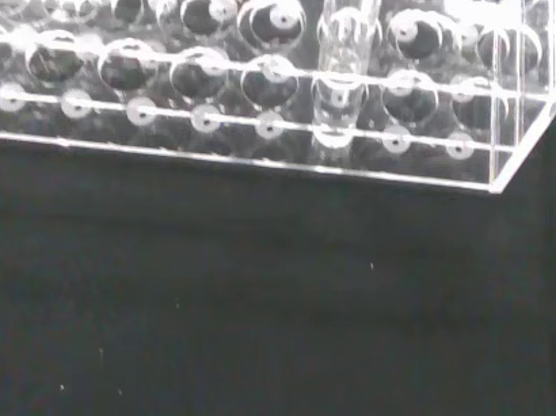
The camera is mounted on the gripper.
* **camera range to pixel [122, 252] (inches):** 11.6
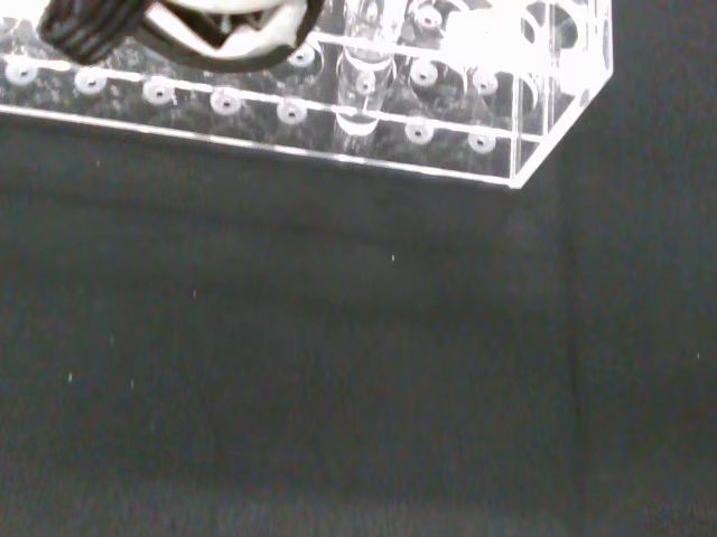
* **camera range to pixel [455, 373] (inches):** 9.2
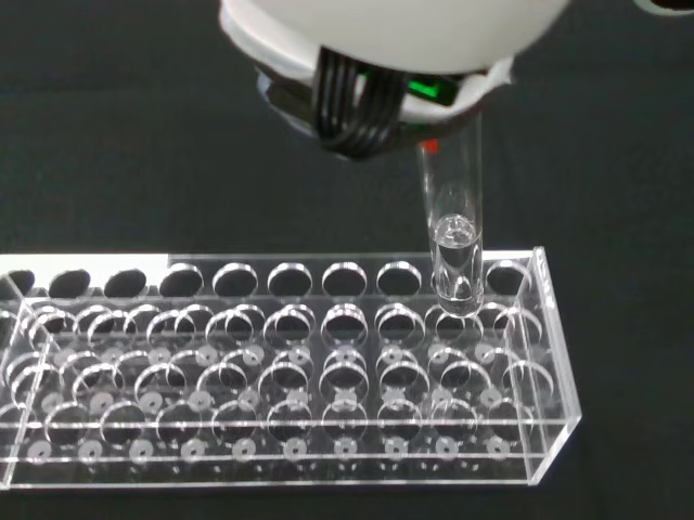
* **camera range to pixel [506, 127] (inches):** 17.7
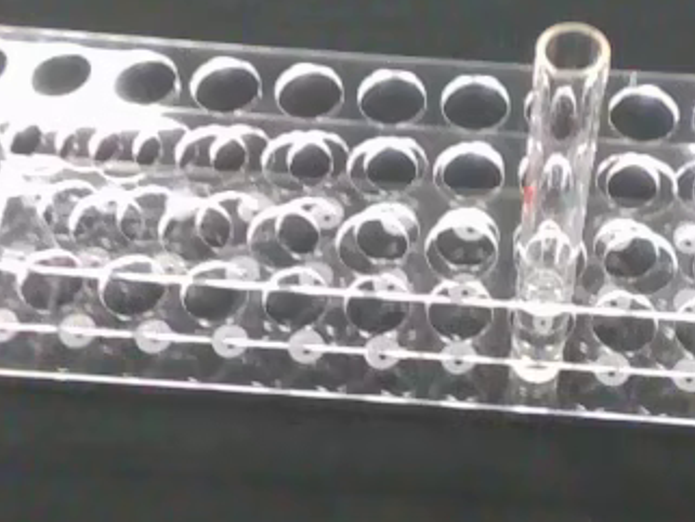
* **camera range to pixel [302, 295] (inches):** 15.5
